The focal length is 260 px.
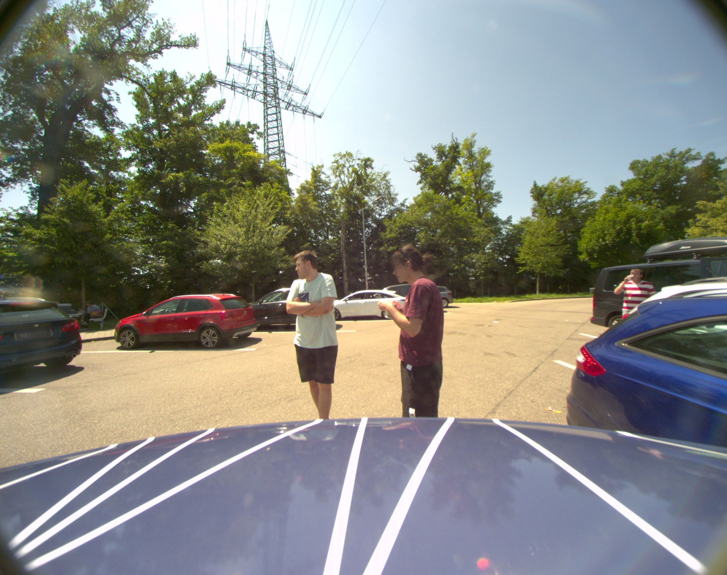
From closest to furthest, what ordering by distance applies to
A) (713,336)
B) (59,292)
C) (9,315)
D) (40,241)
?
(713,336), (9,315), (40,241), (59,292)

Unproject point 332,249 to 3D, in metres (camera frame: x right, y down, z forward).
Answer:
(-3.66, -4.54, 28.58)

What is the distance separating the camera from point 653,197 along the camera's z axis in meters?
45.5

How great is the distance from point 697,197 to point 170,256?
250 feet

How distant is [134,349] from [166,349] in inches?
27.9

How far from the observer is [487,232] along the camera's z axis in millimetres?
29210

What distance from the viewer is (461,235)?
27473 millimetres

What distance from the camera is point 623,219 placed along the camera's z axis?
78.7ft

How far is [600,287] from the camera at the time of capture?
7.00 meters

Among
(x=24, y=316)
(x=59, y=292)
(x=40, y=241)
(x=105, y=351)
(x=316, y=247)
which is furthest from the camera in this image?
(x=316, y=247)

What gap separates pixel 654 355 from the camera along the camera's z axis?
1.49 meters

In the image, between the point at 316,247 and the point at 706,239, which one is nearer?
the point at 706,239

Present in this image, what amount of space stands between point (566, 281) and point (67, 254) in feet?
159

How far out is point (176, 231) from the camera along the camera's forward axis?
19939 mm

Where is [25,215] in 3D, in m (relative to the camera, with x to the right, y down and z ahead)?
(-24.23, -5.33, 18.20)

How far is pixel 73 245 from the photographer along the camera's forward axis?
1111 cm

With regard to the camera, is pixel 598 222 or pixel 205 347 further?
pixel 598 222

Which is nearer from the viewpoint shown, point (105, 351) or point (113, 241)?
point (105, 351)

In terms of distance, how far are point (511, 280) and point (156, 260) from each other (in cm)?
3984

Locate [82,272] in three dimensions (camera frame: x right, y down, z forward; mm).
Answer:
(-12784, -817, 11561)

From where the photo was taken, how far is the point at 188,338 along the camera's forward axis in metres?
6.84

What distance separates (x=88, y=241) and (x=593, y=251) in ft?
125

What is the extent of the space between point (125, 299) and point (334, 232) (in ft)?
61.6
